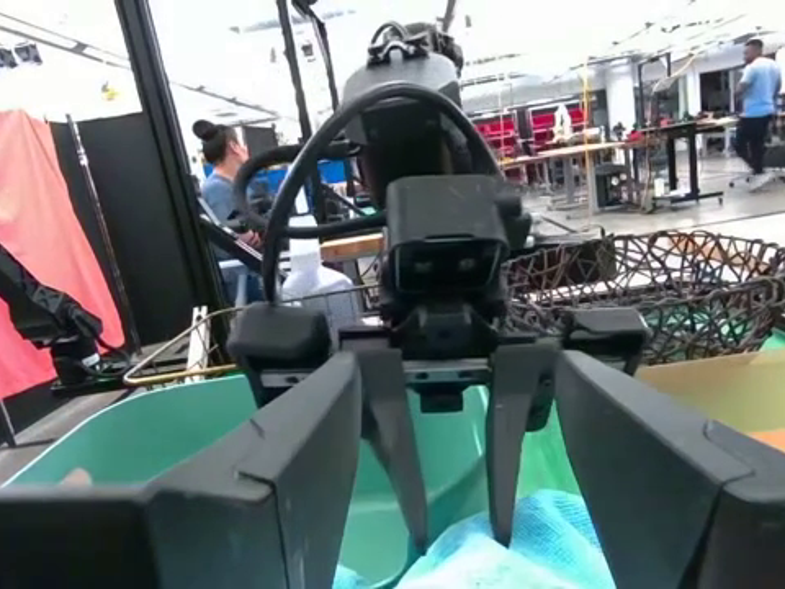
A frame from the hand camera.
How far does the hand have to reach forward to get level with the turquoise towel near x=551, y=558?
1: 1.8 in 2: 1.2 in
1
Would a move to the left bring the gripper in line with the turquoise towel?
1: No 2: Yes
1
What vertical offset, in the gripper frame, lies between the turquoise towel and the gripper's approach axis?
1: up 3.8 in 2: down 3.8 in
2
